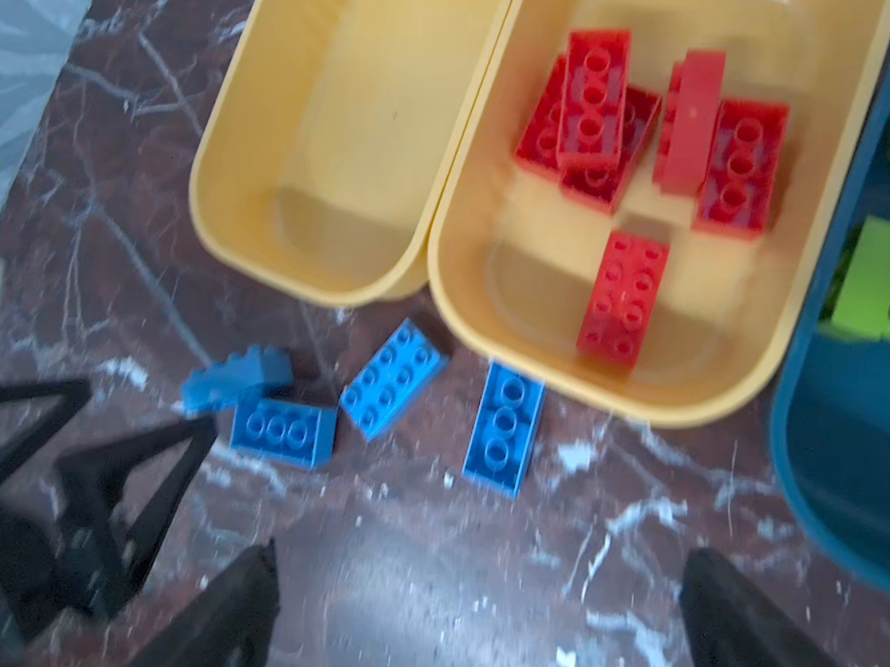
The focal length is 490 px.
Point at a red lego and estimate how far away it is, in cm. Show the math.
Location: (736, 196)
Edges: (728, 234), (755, 101)
Size in the image = √((755 − 728)² + (234 − 101)²) = 136 px
Real size ≈ 6.6 cm
Distance from the camera = focal length × real size ÷ size in the image = 490 × 6.6 ÷ 136 = 23.8 cm
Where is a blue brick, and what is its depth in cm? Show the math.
Location: (406, 362)
Edges: (354, 421), (427, 340)
Size in the image = √((427 − 354)² + (421 − 340)²) = 109 px
Real size ≈ 6.2 cm
Distance from the camera = focal length × real size ÷ size in the image = 490 × 6.2 ÷ 109 = 27.9 cm
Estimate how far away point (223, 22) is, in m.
0.404
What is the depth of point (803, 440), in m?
0.241
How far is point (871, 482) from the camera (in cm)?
23.1
